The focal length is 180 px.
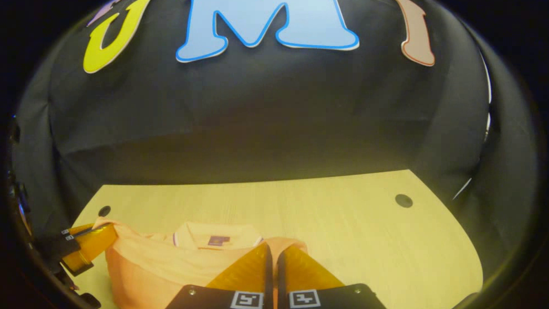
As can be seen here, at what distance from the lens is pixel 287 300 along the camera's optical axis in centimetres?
5.4

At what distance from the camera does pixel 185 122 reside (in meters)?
0.338

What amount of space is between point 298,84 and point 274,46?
0.314ft

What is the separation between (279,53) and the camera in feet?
0.902

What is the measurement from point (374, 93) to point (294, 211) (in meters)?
0.343

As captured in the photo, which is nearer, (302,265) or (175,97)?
(302,265)

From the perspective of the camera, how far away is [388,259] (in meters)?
0.216

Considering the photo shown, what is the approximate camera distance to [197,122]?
342 mm

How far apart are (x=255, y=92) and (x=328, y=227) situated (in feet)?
1.077

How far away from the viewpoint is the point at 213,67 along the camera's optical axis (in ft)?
0.928

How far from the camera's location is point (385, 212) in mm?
327

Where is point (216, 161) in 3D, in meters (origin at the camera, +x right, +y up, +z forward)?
(-0.136, -0.017, 0.403)

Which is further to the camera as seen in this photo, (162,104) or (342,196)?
(342,196)

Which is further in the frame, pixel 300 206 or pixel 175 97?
pixel 300 206

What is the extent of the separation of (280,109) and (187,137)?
0.211 m

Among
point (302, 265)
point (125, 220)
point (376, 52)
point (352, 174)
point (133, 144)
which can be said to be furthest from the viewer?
point (352, 174)

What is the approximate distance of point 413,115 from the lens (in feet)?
1.159

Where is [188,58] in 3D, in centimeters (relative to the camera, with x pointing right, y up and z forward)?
(-16.3, 21.6, 26.5)

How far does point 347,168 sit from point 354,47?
0.340 metres

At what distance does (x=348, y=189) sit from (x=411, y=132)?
0.263 metres

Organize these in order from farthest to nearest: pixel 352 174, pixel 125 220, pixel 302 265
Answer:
pixel 352 174 > pixel 125 220 > pixel 302 265

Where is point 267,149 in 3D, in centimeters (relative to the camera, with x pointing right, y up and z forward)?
(-1.5, 1.3, 39.4)

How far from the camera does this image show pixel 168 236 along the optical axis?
27.2 cm
